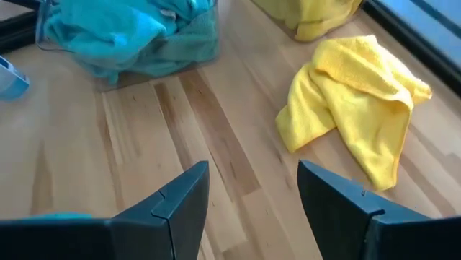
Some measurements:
Q1. to point at the teal towel near x=135, y=35 how must the gripper move in left right and up down
A. right: 14.3 centimeters, then up: 6.5 centimeters
B. left: 14.3 centimeters, then down: 6.5 centimeters
C. left: 14.3 centimeters, then up: 6.5 centimeters
D. right: 14.3 centimeters, then down: 6.5 centimeters
A1. C

Q2. Forward gap along the gripper's pointing direction between gripper tips and the yellow towel near x=356, y=90?
A. 13.1 centimeters
B. 23.9 centimeters
A2. B

Q3. Forward gap along the gripper's pointing direction between gripper tips and the teal towel near x=135, y=35?
A. 23.1 centimeters
B. 33.1 centimeters
C. 47.3 centimeters
A3. A

